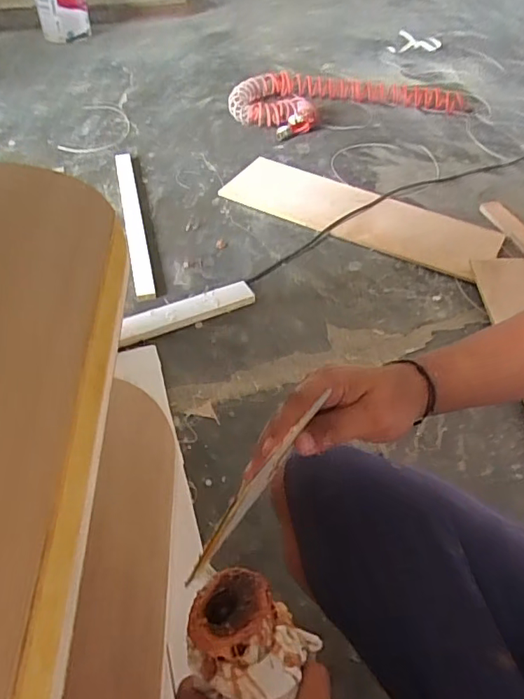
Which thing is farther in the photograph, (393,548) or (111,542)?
(111,542)

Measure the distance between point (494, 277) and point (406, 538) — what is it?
81.1 centimetres

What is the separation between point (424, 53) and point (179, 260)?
1632 mm

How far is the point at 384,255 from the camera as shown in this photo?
1.209 metres

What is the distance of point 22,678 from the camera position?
289mm

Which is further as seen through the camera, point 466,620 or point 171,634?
point 171,634

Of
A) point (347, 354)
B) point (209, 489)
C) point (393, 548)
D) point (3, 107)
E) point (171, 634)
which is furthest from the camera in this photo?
point (3, 107)

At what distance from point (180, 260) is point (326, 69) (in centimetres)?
110.0

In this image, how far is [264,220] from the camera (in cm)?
129.6

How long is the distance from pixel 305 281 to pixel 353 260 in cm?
13.8

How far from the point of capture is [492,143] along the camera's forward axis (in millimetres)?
1566

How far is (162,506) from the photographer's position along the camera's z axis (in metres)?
0.779

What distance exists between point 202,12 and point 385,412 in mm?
2665

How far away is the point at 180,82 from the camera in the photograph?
1804mm

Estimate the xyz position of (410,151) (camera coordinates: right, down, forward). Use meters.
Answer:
(0.438, -0.582, 1.531)

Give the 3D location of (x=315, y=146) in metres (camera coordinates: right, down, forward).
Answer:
(0.158, -0.599, 1.532)

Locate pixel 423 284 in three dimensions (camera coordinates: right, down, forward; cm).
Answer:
(36.1, -14.7, 116.4)

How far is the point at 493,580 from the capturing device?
1.376 ft

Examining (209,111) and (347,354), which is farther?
(209,111)

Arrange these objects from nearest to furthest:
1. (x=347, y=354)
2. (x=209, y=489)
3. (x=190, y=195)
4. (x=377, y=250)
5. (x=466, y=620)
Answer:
(x=466, y=620) < (x=209, y=489) < (x=347, y=354) < (x=377, y=250) < (x=190, y=195)

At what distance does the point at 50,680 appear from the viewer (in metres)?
0.293

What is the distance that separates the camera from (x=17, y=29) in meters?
2.092

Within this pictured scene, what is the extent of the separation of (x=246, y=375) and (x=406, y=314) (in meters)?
0.371
